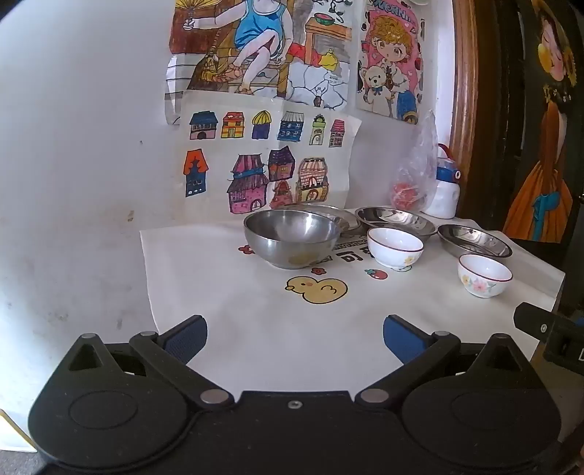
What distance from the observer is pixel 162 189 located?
0.404 metres

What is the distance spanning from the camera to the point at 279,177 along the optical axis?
0.509 meters

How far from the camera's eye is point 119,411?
0.149ft

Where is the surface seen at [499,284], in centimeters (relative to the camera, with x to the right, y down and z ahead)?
(26.4, 4.1, 27.6)

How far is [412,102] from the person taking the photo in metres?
0.632

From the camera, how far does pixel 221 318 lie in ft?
0.775

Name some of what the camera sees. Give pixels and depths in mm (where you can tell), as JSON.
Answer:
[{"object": "plastic bag", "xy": [416, 175], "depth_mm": 615}, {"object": "white bottle", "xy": [445, 190], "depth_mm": 611}, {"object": "steel bowl", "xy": [292, 236]}]

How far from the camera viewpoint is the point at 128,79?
299 millimetres

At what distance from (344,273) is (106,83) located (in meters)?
0.452

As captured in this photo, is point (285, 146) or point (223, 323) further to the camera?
point (285, 146)

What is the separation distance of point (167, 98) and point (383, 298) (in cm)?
42.2

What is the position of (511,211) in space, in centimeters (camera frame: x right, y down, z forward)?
(85.0, -15.9, 80.8)

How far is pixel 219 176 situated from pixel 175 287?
9.56 inches

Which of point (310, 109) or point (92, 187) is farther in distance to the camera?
point (310, 109)

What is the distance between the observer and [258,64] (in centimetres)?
40.1

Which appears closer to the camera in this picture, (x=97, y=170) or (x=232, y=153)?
(x=97, y=170)

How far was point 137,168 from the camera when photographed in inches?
14.44

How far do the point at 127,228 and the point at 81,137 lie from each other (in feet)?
0.571
